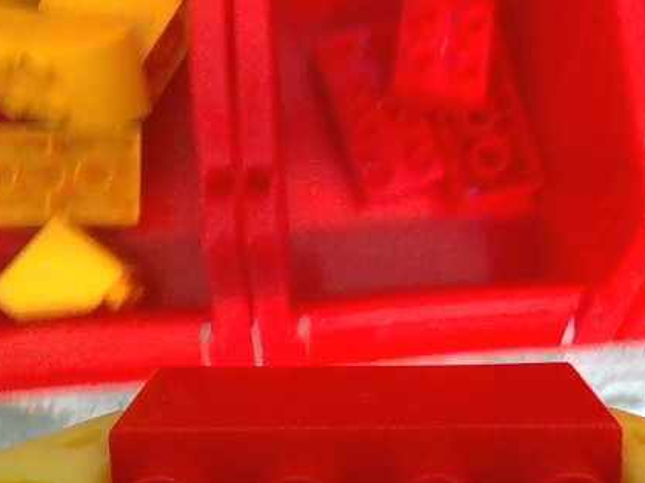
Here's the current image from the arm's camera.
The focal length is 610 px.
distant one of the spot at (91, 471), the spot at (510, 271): the spot at (510, 271)
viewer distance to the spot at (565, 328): 7.8 inches
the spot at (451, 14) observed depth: 8.1 inches
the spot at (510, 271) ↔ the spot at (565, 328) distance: 1.6 inches
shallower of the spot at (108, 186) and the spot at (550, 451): the spot at (550, 451)
